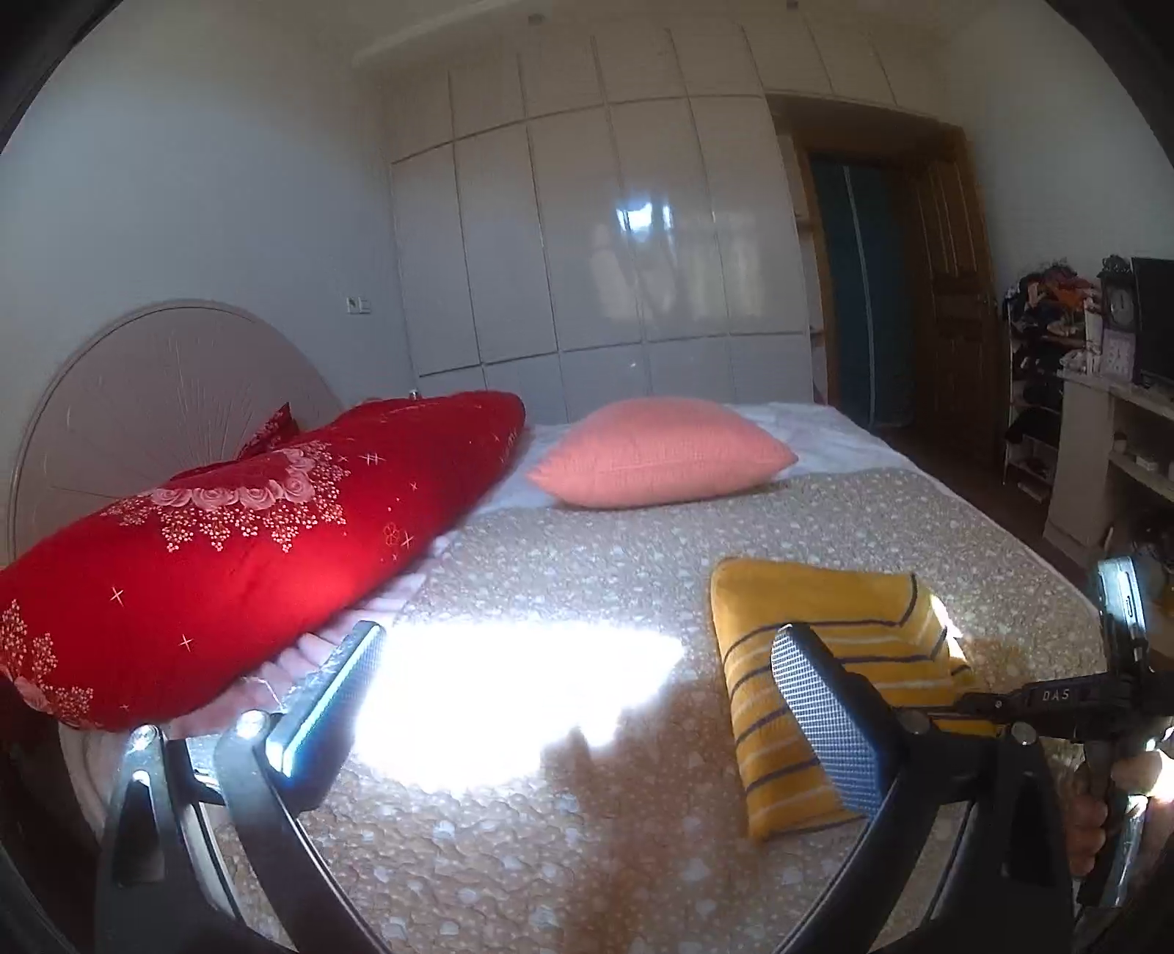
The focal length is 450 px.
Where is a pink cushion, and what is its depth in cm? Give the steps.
Position in the image: (642, 452)
Opposite edges: (539, 464), (772, 436)
Span in pixels = sqrt((772 - 539)^2 + (464 - 436)^2) = 235 px
Physical span: about 36.8 cm
Depth = focal length * physical span / span in pixels = 450 * 36.8 / 235 = 70.5 cm
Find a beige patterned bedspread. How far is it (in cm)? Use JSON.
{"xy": [540, 787], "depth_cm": 27.8}
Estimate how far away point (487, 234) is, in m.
2.018
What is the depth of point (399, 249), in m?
2.088
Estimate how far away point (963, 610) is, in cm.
33.8
